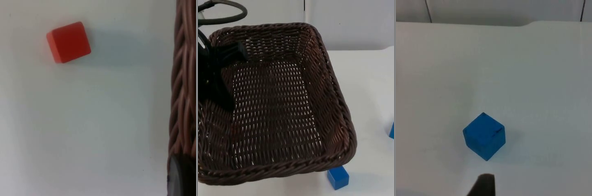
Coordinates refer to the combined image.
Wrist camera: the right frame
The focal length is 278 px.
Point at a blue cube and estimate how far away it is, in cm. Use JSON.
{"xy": [485, 135], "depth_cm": 44.2}
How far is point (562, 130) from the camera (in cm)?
50.4
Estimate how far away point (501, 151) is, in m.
0.481
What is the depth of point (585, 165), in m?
0.460
